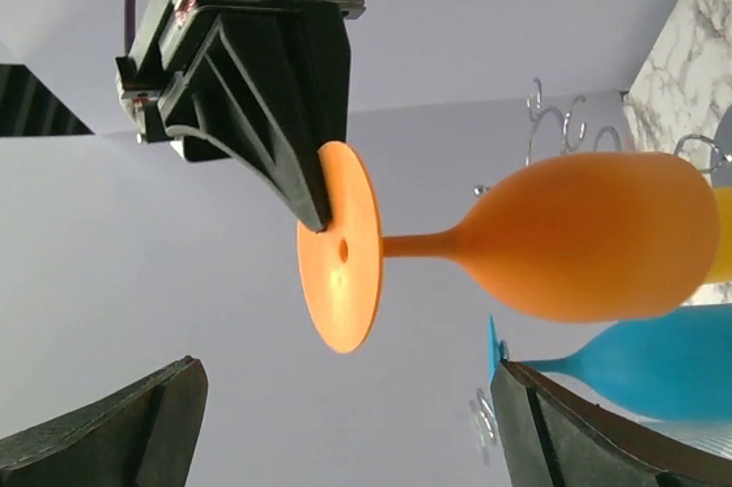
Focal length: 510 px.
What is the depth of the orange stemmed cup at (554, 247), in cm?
21.4
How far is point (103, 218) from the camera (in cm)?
86.1
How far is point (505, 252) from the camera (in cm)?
19.7
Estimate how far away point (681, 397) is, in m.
0.31
